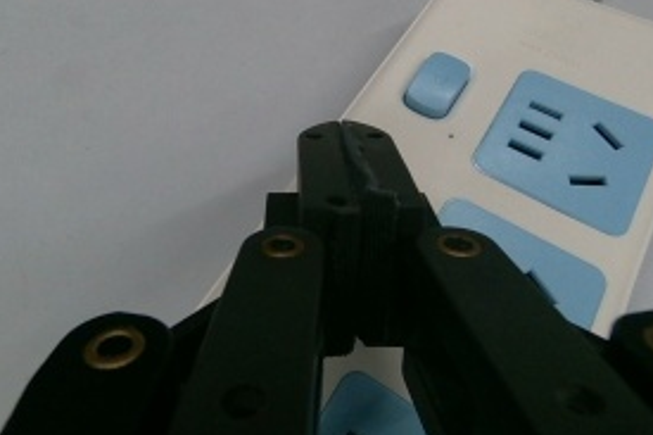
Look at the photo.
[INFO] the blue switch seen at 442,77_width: 1.1 centimeters
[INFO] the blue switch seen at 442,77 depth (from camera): 12.4 centimeters
